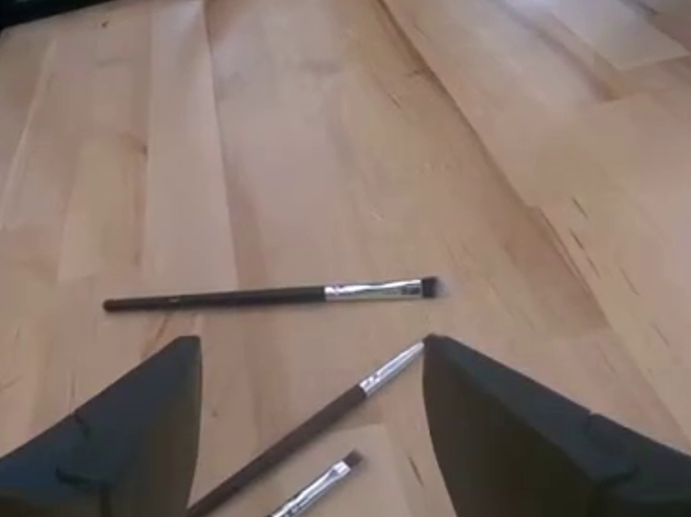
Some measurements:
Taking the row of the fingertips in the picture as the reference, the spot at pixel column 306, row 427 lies below it.
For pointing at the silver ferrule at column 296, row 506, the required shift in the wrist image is down.
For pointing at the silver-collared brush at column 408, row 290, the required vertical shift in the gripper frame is down.
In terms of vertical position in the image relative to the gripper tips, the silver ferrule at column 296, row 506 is further down.
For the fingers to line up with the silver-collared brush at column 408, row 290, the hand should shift 2.0 in right.
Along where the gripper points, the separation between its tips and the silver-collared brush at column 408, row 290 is 5.5 in.
